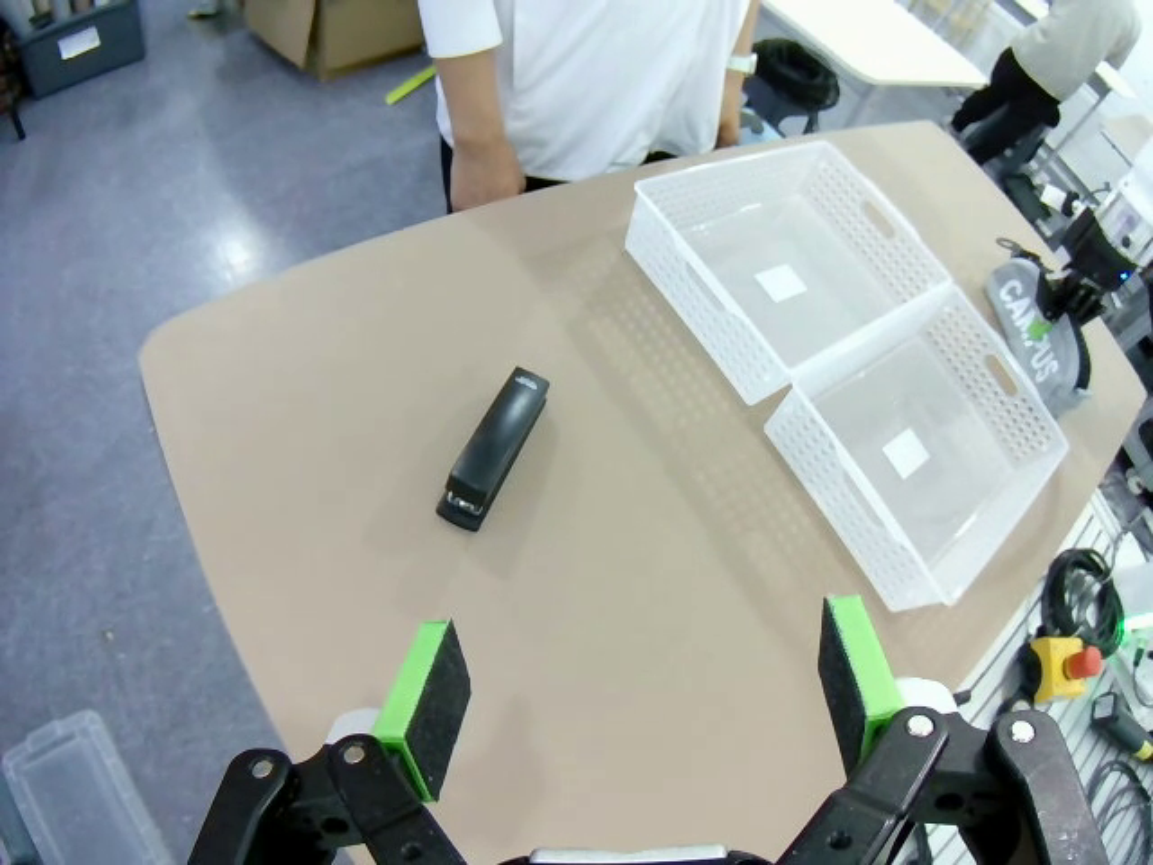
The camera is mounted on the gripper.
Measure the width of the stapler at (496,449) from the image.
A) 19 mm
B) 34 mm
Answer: B)
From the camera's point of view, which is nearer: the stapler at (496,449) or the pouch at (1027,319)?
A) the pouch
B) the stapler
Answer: B)
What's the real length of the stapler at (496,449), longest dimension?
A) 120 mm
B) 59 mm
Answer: A)
